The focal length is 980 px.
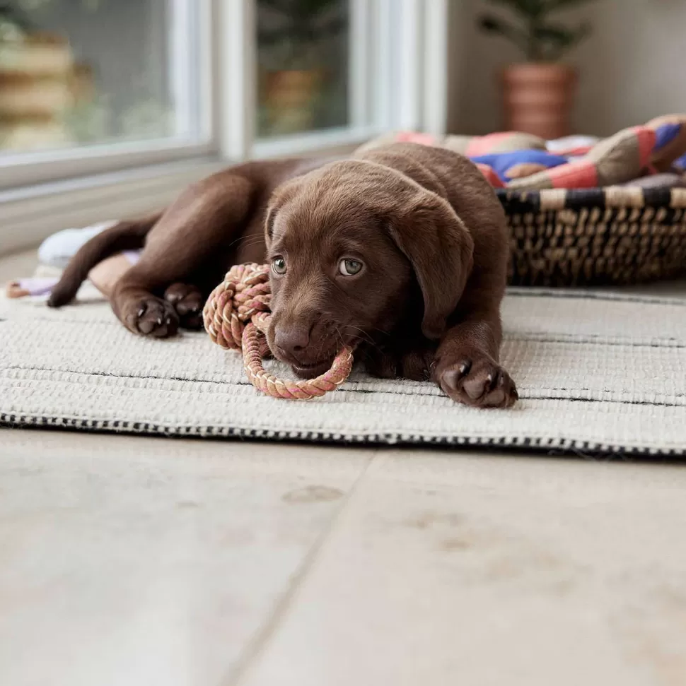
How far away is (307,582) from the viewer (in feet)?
3.45

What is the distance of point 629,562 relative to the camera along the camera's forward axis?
3.60 feet

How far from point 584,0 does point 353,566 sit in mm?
7244

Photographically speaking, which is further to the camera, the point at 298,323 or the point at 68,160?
the point at 68,160

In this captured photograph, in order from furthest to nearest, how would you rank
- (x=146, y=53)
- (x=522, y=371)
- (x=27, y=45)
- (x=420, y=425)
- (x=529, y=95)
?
1. (x=529, y=95)
2. (x=146, y=53)
3. (x=27, y=45)
4. (x=522, y=371)
5. (x=420, y=425)

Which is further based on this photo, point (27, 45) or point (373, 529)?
point (27, 45)

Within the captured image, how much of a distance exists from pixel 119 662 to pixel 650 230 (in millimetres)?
1900

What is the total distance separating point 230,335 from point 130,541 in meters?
0.72

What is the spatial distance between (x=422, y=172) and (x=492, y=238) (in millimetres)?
191

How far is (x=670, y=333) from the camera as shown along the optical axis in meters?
2.04

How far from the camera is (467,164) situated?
214 centimetres

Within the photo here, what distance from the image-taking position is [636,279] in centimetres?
261

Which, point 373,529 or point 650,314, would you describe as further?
point 650,314

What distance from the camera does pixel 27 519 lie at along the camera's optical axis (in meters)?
1.21

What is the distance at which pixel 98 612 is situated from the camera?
3.24ft

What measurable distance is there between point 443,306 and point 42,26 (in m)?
2.38

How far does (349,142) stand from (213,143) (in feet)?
5.32

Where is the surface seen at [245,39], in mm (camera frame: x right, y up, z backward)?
(-430, 1336, -4289)

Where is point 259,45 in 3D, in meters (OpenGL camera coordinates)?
(-0.43, 1.52, -4.98)

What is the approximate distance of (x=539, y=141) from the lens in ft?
10.5

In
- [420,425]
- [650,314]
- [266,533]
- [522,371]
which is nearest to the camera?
[266,533]

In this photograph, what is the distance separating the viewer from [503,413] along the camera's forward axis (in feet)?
4.98

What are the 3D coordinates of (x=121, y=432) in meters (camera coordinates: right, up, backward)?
(-0.35, -0.14, -1.54)
